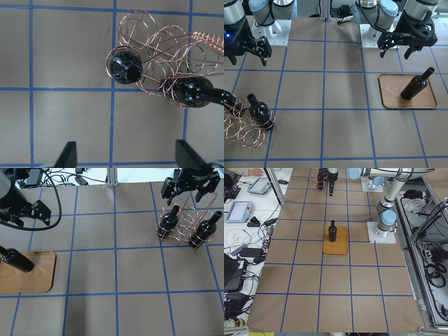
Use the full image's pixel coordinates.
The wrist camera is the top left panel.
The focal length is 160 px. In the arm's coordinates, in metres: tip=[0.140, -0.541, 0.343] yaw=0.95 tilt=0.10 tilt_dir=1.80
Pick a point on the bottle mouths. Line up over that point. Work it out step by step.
Bottle mouths: at (127, 72)
Where the gripper would land: (110, 100)
Error right in the image ≈ 0.017 m
Error up in the image ≈ 0.075 m
Image right, in the arm's axes = (cos(yaw), sin(yaw)) = (cos(0.95), sin(0.95)) = (0.582, 0.813)
Image up, in the arm's axes = (-sin(yaw), cos(yaw)) = (-0.813, 0.582)
Move = error right · image right + error up · image up = 0.017 · (0.582, 0.813) + 0.075 · (-0.813, 0.582) = (-0.051, 0.057) m
Goal = tip + move = (0.140, -0.541) + (-0.051, 0.057) = (0.089, -0.484) m
Distance to move = √((-0.051)² + 0.057²) = 0.076 m
Already lined up (within 0.02 m)? 0.076 ≥ 0.02, so no
